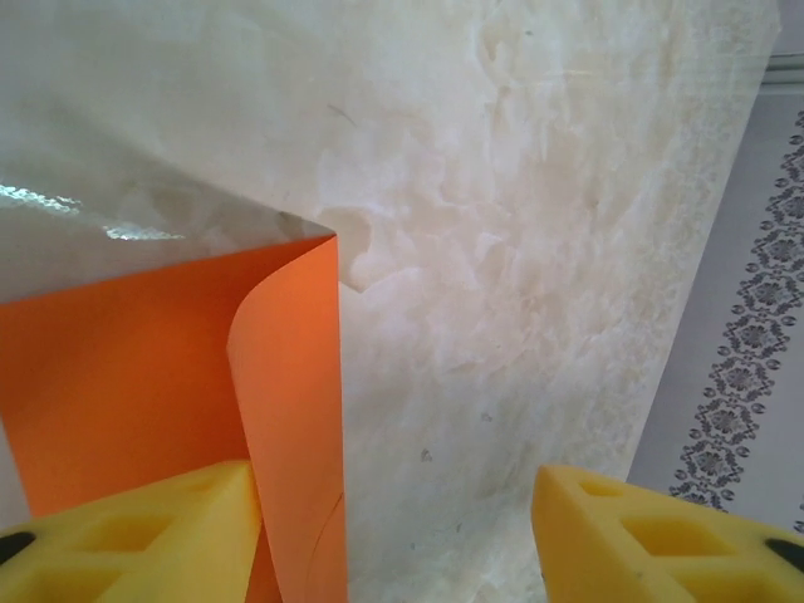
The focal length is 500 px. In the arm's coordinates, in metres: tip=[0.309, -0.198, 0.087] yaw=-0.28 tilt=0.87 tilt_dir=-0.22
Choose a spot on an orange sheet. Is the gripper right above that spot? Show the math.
Orange sheet: pixel (118, 401)
Going straight down, the gripper lands at: (210, 367)
Gap right in the picture ≈ -0.023 m
Gap up in the picture ≈ -0.002 m
Picture right, in the arm's axes = (cos(yaw), sin(yaw)) = (cos(-0.28), sin(-0.28)) = (0.961, -0.276)
Picture up, in the arm's axes = (-sin(yaw), cos(yaw)) = (0.276, 0.961)
Move = gap right × picture right + gap up × picture up = -0.023 × (0.961, -0.276) + (-0.002) × (0.276, 0.961) = (-0.023, 0.004) m
New position = tip + move = (0.309, -0.198) + (-0.023, 0.004) = (0.286, -0.194) m
Length of the move = √((-0.023)² + 0.004²) = 0.023 m
Lined up (within 0.02 m)? 0.023 ≥ 0.02, so no
